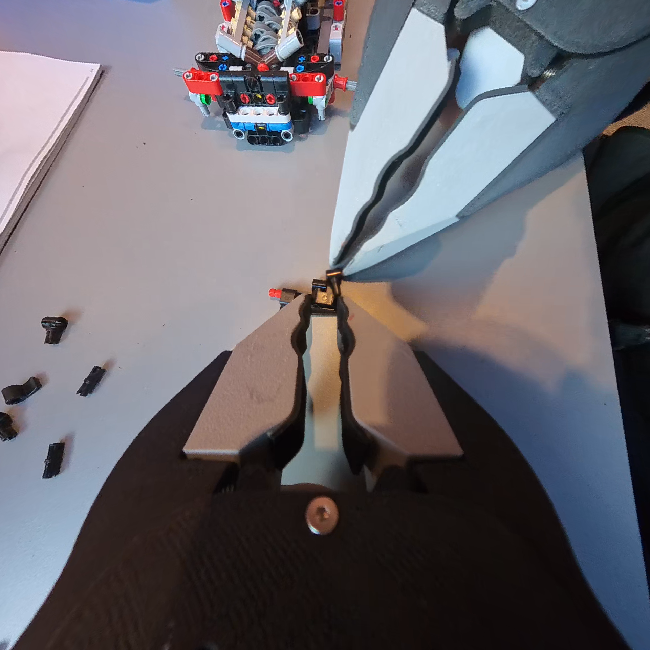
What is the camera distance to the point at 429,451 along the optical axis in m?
0.064

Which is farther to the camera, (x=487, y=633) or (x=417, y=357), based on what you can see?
(x=417, y=357)

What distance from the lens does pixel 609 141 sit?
280 millimetres

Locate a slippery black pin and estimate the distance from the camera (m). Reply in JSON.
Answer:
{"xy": [333, 278], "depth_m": 0.155}

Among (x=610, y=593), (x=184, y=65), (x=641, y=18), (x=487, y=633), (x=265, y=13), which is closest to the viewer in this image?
(x=487, y=633)

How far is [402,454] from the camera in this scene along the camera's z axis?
64 millimetres

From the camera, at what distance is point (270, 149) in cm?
18.5

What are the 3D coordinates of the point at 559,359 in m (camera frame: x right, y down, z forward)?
(0.123, 0.018, 0.143)

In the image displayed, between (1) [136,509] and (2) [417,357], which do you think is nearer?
(1) [136,509]

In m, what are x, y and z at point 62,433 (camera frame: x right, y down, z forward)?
(-0.140, 0.058, 0.145)

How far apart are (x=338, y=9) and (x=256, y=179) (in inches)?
5.21

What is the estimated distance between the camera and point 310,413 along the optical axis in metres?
0.142

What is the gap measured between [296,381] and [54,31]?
14.18 inches

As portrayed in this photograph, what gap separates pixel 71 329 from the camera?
0.159 m

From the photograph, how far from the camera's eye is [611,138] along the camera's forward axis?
0.916 ft

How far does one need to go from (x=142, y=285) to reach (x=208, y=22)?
0.736 ft

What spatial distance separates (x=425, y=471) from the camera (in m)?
0.061

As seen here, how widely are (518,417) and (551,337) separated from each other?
1.87 inches
